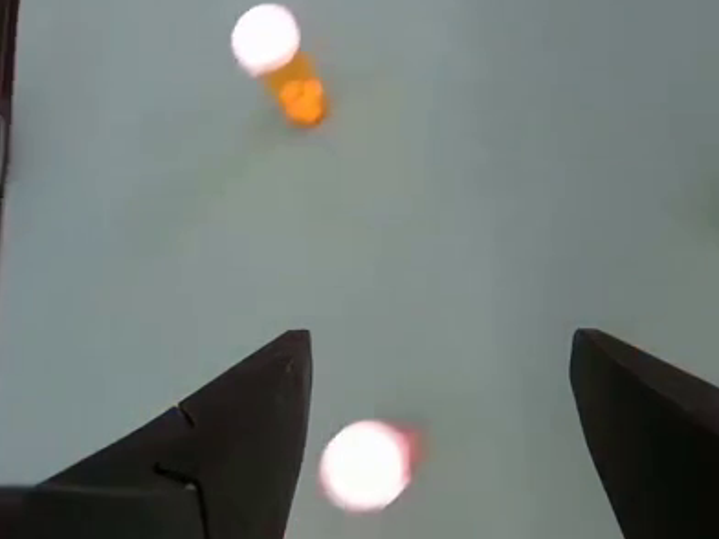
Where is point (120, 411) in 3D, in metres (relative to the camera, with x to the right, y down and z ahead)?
(-0.109, 0.065, 0.283)

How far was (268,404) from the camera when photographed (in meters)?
0.079

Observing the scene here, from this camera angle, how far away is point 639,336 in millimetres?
239

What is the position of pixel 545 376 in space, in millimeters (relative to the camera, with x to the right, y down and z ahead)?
(78, 45, 244)

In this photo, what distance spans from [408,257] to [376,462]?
0.340ft

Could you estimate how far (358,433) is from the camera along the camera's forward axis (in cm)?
19.4

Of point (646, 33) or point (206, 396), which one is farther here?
point (646, 33)

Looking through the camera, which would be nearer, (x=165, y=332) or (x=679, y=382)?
(x=679, y=382)

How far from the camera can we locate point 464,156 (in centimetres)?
27.2

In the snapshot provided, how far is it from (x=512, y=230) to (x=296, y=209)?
0.101m

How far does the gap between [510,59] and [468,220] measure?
0.082m

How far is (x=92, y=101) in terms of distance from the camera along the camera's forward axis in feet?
1.061

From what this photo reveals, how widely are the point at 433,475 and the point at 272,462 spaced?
0.179 m

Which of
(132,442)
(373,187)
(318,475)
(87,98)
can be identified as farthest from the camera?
(87,98)

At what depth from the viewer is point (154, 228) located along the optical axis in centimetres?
29.9

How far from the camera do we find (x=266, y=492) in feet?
0.262

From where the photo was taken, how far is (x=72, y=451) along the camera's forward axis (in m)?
0.284
